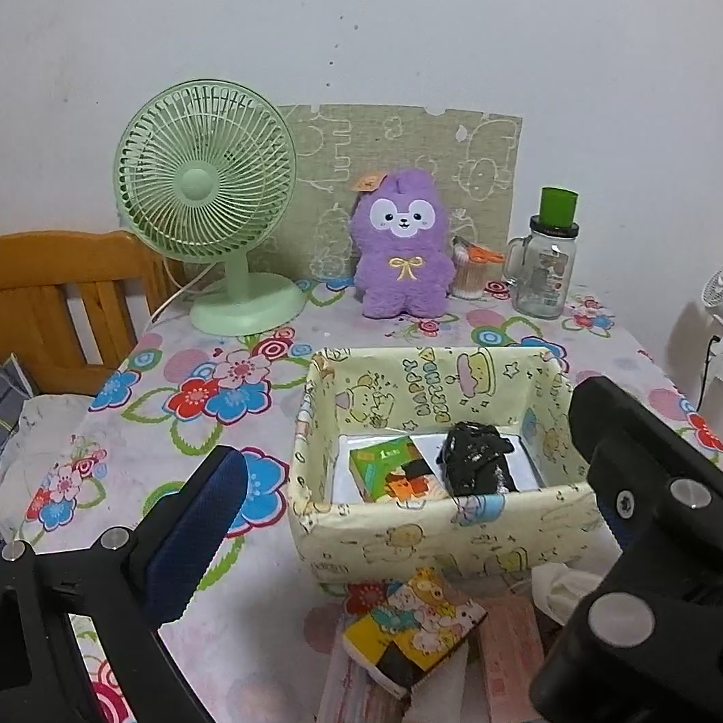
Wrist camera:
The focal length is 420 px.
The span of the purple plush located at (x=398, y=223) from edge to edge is 0.120 m.
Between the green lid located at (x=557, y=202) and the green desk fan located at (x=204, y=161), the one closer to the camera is the green desk fan.
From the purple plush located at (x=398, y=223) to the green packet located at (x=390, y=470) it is 0.362 m.
